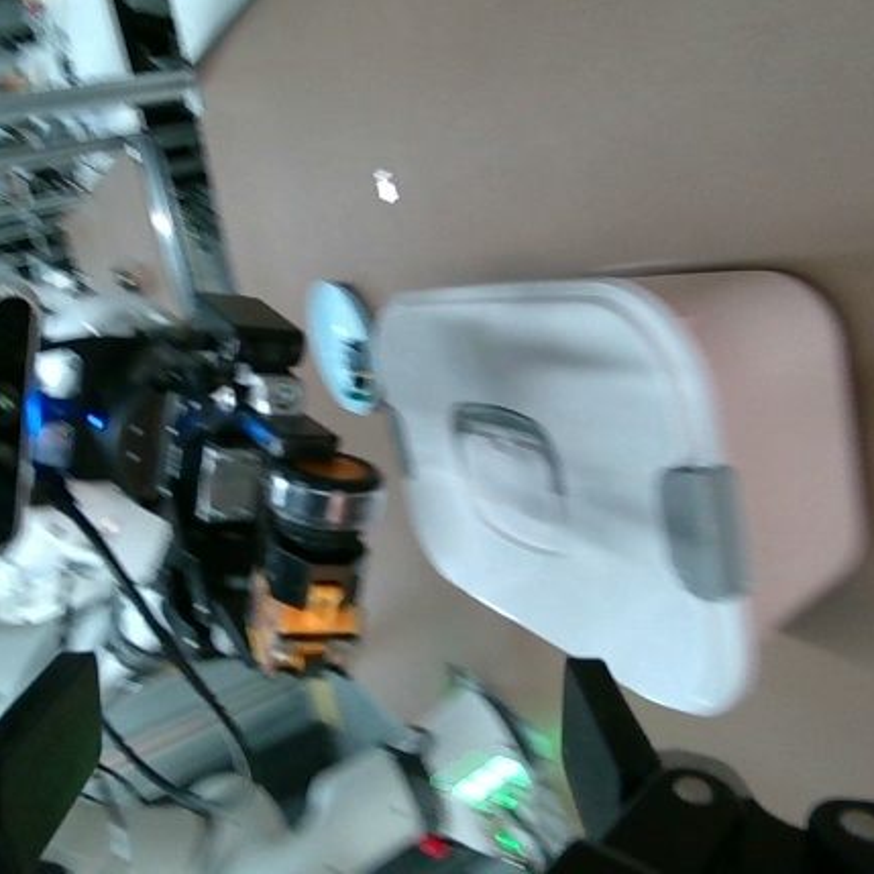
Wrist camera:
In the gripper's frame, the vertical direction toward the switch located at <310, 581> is down.
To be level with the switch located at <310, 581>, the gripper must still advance 0.122 meters.
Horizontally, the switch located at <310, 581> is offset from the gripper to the left.
